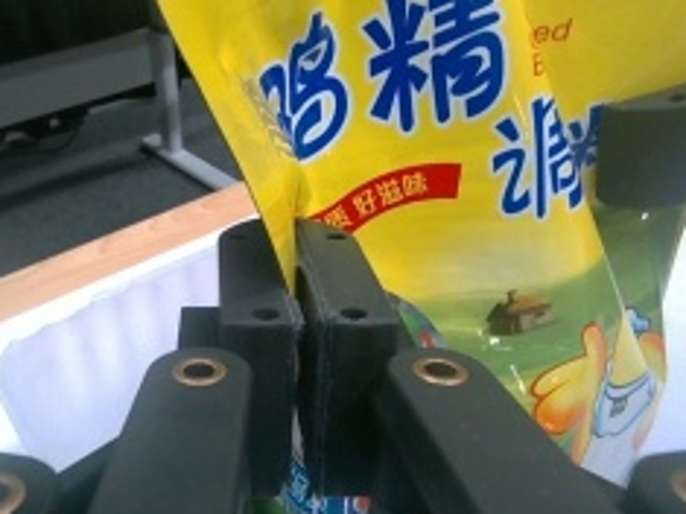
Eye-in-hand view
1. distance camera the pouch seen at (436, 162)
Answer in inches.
Around 4.5 inches.
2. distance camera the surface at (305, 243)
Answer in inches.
Around 4.0 inches.
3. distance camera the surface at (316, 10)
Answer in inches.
Around 3.9 inches.
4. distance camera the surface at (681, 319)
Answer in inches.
Around 14.9 inches.
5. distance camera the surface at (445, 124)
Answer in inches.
Around 4.4 inches.
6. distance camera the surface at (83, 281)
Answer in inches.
Around 15.1 inches.
